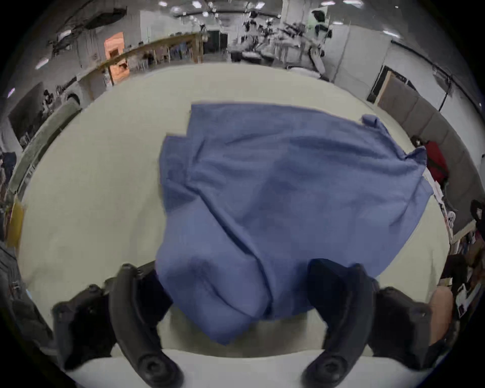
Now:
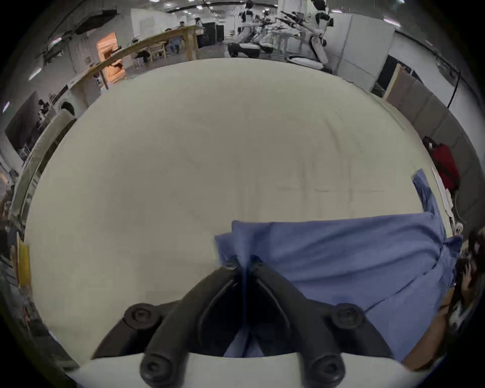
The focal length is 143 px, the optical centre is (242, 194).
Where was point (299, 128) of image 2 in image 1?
[291, 100]
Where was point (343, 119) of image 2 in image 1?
[330, 102]
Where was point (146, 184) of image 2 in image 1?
[166, 118]
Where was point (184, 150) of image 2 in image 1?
[200, 102]
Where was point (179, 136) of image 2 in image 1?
[196, 97]
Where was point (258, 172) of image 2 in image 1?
[259, 114]
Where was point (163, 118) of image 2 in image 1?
[180, 89]
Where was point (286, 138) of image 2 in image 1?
[280, 103]
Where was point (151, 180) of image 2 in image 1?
[171, 116]
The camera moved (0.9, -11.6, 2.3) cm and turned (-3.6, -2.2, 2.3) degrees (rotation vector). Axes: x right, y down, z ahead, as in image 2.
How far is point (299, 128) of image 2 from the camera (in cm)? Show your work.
Same point in image 1: (291, 100)
Lens distortion: too large to triangulate
Estimated depth ≈ 22.9 cm
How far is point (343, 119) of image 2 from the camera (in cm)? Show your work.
Same point in image 1: (330, 102)
Lens distortion: too large to triangulate
Estimated depth ≈ 27.1 cm
